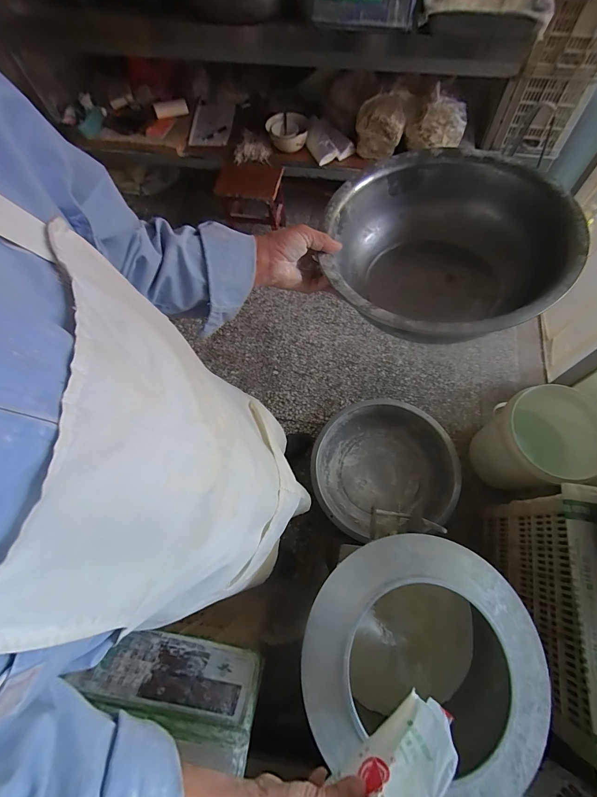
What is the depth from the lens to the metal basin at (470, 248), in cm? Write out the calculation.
Edges: (318, 256), (587, 256)
Actual size across the view ≈ 39.4 cm
Size in the image = 587 - 318 = 269 px
Focal length ≈ 320 px
Distance = focal length · actual size / size in the image = 320 · 39.4 / 269 = 46.9 cm
